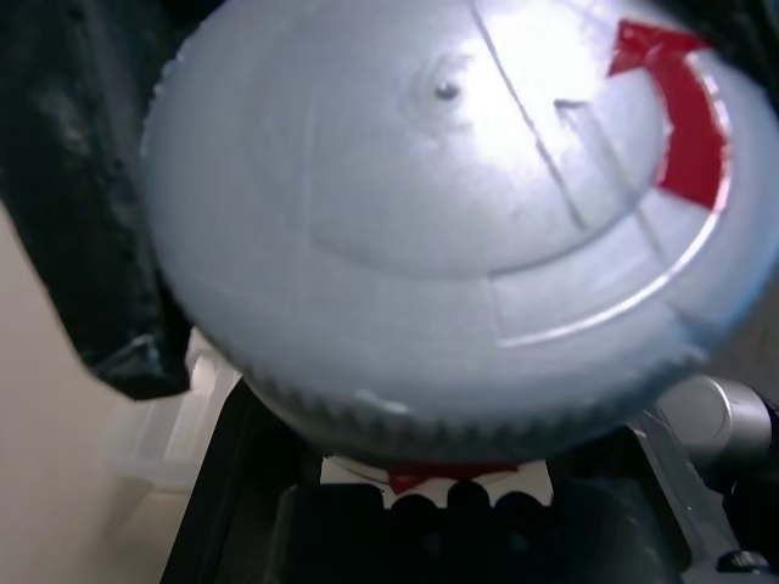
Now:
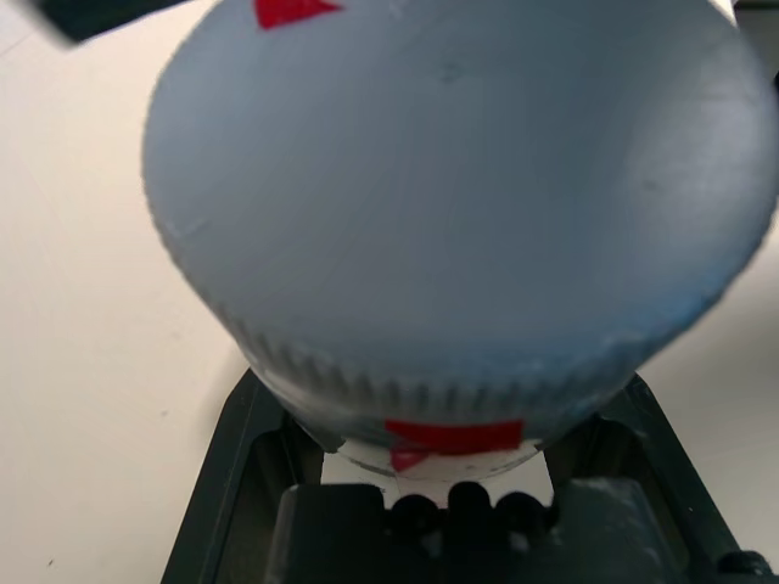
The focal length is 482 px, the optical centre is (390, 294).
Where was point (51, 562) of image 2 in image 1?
out of view
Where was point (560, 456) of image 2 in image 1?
on the gripper
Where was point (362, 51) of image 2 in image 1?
out of view
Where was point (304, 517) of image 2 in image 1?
on the gripper
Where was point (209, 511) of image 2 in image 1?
on the gripper
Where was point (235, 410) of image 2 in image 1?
on the gripper
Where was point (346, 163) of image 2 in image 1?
out of view
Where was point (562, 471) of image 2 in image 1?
on the gripper
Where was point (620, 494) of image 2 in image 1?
on the gripper
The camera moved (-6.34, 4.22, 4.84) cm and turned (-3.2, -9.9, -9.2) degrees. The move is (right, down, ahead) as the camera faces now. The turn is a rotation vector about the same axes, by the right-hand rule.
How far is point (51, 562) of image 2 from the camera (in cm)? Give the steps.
Match in image 1: out of view, so can't triangulate
Estimated depth ≈ 18.1 cm
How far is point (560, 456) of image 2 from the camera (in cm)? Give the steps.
Match in image 1: it moves with the camera, so can't triangulate
Estimated depth ≈ 9.0 cm
